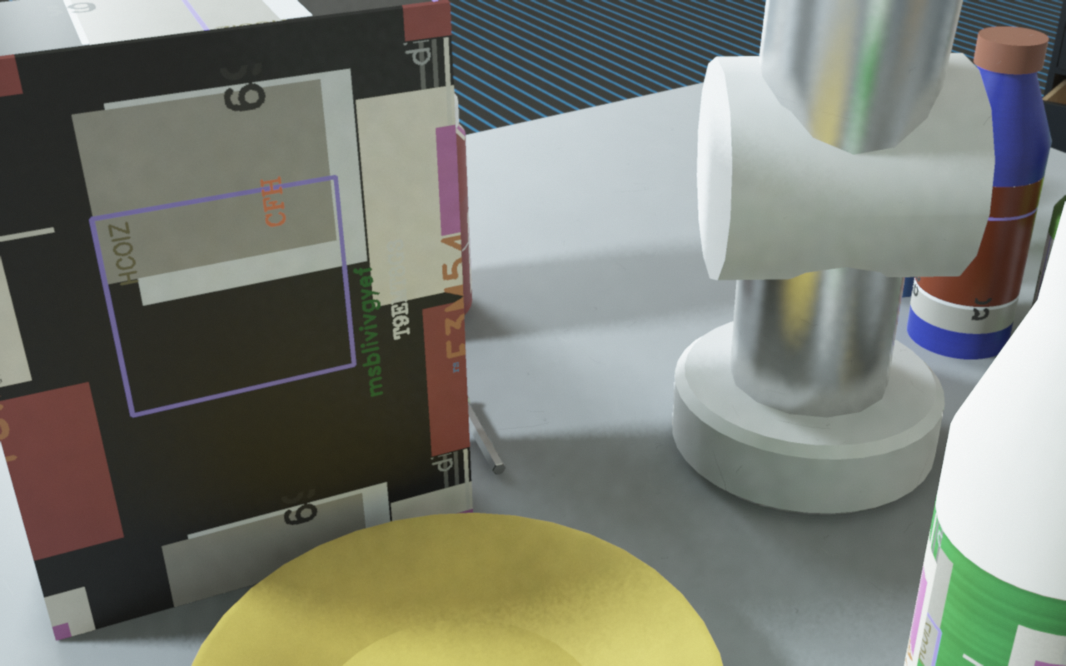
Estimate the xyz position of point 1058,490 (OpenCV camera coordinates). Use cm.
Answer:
(12.2, 3.7, 28.5)

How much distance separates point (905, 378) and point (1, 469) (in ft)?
1.305

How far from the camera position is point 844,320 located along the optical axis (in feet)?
1.587

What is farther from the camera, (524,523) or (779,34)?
(524,523)

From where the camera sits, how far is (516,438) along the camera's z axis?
0.556m

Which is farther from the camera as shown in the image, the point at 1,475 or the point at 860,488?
the point at 1,475

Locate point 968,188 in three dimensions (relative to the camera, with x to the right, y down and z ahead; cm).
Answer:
(15.9, -5.3, 44.7)

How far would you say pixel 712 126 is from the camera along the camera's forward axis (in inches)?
19.16

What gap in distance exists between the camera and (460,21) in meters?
4.100

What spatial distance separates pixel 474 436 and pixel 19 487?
0.202m

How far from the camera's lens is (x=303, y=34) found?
1.254ft

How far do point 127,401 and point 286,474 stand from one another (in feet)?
0.223

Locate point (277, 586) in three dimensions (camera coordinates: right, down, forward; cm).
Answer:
(-9.2, 9.1, 44.1)

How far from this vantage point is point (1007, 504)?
293 millimetres

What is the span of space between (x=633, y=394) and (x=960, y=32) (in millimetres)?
3720

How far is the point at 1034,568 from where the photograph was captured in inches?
11.60

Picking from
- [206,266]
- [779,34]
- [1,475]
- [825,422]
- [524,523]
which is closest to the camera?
[206,266]

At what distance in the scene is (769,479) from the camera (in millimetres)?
499

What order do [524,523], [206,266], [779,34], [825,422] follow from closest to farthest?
[206,266]
[779,34]
[524,523]
[825,422]

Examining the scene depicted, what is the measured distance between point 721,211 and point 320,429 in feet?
0.565

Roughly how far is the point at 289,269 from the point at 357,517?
0.369 feet

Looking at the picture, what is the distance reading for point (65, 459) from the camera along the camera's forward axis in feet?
1.363

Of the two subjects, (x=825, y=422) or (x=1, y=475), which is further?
(x=1, y=475)
